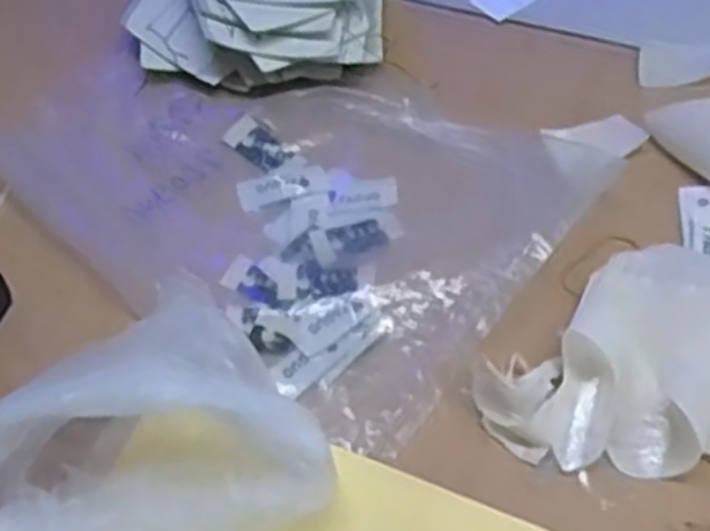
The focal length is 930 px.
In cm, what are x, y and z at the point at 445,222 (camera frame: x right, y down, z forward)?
(4.5, -2.2, 46.5)

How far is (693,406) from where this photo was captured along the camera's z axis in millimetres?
385

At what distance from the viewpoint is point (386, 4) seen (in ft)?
1.84

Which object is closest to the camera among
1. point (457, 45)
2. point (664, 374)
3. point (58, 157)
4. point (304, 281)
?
point (664, 374)

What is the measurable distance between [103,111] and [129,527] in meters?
0.25

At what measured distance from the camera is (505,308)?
0.42m

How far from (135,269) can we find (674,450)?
0.26m

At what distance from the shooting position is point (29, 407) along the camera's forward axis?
0.34 meters

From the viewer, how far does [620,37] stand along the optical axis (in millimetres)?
554

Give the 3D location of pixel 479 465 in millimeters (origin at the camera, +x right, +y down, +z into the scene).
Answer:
(52, 84, 398)

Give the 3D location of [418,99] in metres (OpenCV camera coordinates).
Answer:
(0.035, -0.092, 0.513)

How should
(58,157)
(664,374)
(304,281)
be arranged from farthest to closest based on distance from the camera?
(58,157) > (304,281) > (664,374)

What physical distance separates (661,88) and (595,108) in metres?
0.04

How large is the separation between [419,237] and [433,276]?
5.0cm

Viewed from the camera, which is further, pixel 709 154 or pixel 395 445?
pixel 709 154

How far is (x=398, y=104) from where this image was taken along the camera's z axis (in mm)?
505

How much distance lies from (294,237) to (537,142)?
5.31 inches

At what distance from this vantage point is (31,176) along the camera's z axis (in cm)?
48.9

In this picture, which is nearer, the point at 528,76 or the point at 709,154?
the point at 709,154

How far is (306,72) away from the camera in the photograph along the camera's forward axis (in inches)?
20.53

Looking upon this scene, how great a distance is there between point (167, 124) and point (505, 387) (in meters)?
0.23

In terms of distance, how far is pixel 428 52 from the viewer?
0.55m

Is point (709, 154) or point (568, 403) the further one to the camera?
point (709, 154)
